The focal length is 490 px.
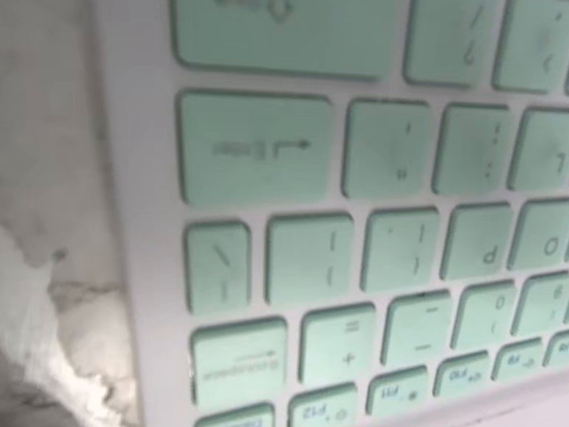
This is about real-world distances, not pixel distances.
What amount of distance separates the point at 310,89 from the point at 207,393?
5.1 centimetres

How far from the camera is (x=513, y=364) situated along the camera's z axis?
11.0 cm

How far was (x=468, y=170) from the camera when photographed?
0.282ft

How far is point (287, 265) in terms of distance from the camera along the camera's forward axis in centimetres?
8.2

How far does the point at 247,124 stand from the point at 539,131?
0.06 m

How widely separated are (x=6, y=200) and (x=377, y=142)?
5.1 cm

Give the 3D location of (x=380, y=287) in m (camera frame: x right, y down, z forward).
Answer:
(0.018, 0.013, 0.090)

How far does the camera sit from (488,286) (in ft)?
0.32

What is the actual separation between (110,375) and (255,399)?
0.97 inches

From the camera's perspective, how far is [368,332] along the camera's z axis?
93mm

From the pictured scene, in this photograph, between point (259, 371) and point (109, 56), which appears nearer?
point (109, 56)

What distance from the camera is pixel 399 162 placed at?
81 millimetres

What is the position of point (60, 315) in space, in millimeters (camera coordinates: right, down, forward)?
(-31, 14, 77)

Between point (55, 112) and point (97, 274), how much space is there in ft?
0.07

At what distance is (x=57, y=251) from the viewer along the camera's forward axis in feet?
0.24

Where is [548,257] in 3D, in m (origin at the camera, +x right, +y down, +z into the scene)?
(0.059, 0.009, 0.100)

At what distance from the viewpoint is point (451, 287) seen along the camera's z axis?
0.311 ft

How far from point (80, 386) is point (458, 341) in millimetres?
72

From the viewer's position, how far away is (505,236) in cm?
9.4
